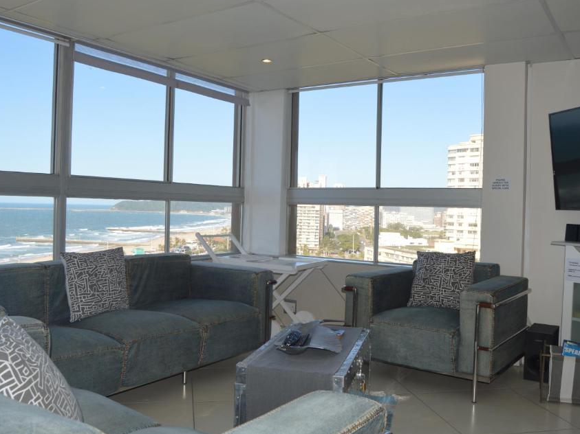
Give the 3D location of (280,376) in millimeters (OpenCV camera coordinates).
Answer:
(-47, 773, 2642)

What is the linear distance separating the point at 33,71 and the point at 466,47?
350 cm

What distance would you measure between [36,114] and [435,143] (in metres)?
3.61

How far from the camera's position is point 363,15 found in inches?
143

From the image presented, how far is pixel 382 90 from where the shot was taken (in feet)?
18.5

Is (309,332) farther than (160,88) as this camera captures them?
No

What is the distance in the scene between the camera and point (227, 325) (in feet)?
12.5

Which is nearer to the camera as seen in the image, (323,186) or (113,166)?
(113,166)

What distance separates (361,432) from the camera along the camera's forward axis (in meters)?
1.25

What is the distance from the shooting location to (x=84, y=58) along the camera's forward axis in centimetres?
447

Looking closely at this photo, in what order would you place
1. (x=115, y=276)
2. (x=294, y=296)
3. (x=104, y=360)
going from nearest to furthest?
(x=104, y=360) < (x=115, y=276) < (x=294, y=296)

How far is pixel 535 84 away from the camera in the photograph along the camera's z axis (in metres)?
4.65

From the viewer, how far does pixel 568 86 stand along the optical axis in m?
4.52

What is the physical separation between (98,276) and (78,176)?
129 cm

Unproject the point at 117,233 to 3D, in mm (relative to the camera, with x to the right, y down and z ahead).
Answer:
(-1570, 147, 4978)

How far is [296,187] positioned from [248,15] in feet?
9.08

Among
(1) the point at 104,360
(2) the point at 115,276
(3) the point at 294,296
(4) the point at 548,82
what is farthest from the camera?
(3) the point at 294,296

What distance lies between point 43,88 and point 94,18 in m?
0.89

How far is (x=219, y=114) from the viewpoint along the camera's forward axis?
6.12 m

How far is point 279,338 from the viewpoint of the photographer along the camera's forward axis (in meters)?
3.18

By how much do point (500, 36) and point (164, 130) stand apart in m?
3.18

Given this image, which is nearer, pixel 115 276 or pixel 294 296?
pixel 115 276

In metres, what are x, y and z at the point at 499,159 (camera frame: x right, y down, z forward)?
(1.84, -0.50, 4.76)
